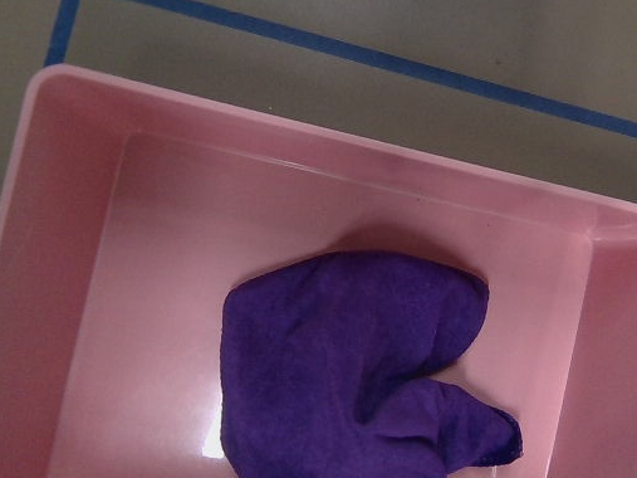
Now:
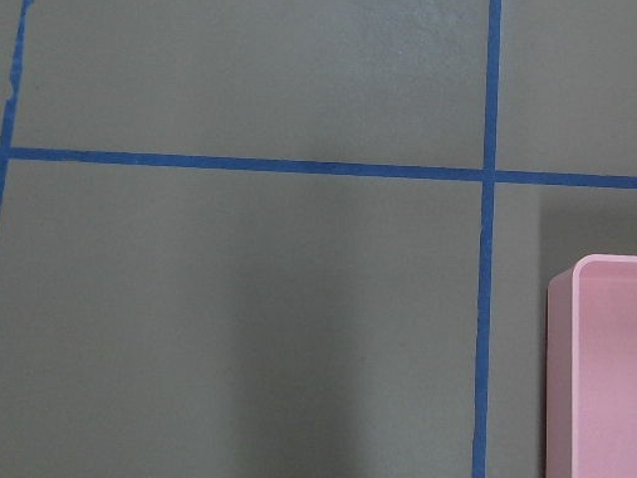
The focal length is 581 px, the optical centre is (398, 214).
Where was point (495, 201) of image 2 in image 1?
[78, 12]
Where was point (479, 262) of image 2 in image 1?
hidden
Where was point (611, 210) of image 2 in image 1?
[233, 60]
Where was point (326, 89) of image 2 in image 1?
out of view
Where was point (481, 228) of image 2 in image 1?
[49, 45]
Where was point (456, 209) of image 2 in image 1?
[19, 12]
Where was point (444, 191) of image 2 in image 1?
out of view
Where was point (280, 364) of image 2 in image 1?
out of view
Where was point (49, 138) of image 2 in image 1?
out of view
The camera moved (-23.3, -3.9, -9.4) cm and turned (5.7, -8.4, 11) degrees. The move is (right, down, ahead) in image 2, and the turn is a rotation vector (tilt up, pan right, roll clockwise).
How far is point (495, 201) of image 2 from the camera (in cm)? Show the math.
Match in image 1: (78, 12)
Lens distortion: small
Without the rotation = (78, 12) rotated by (-5.7, 8.4, -11) degrees = (163, 136)
Shift in x = 163 − 495 = -332 px
Pixels from centre = 163 − 398 = -235 px
Depth = (focal length × move right − pixels from centre × move ahead) ÷ shift = (581 × (-23.3) − (-235) × (-9.4)) ÷ (-332) = (-13537.3 − 2209) ÷ (-332) = -15746.3 ÷ (-332) = 47.4 cm
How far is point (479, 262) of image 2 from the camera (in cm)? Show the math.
Match in image 1: hidden, so can't triangulate
Estimated depth ≈ 46.6 cm
